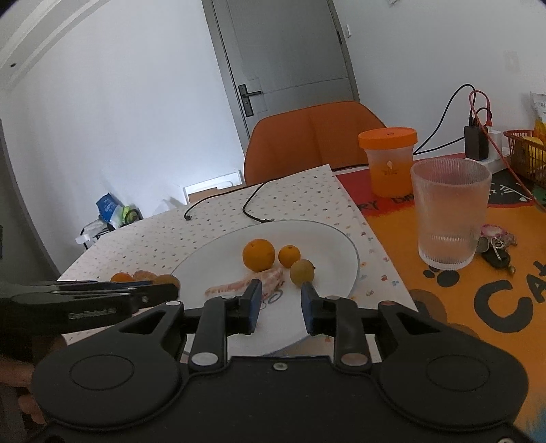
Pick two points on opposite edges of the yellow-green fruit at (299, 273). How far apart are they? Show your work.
Real span ≈ 2.6 cm
Opposite edges: (290, 277), (314, 267)
Span in the image = √((314 - 290)² + (277 - 267)²) = 26 px
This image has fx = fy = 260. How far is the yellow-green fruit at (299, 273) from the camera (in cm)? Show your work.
Distance from the camera = focal length · real span / span in the image = 260 · 2.6 / 26 = 26.0 cm
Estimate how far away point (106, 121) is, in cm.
159.8
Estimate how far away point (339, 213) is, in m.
0.397
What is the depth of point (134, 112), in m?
1.601
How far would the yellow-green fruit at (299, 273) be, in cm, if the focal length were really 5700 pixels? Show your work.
Distance from the camera = focal length · real span / span in the image = 5700 · 2.6 / 26 = 570.0 cm
